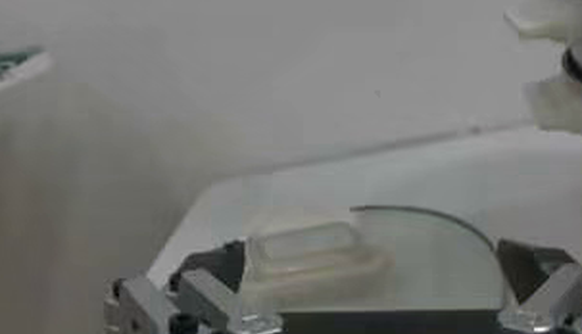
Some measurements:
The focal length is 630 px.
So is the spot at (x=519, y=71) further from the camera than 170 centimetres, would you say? No
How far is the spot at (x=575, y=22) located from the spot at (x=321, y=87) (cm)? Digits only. 43.0
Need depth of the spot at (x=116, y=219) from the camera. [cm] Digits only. 86.5
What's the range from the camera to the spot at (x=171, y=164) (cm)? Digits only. 82.2
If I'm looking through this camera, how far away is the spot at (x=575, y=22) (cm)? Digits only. 34.1
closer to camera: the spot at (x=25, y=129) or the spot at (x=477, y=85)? spot at (x=477, y=85)
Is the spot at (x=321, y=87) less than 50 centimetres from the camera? No
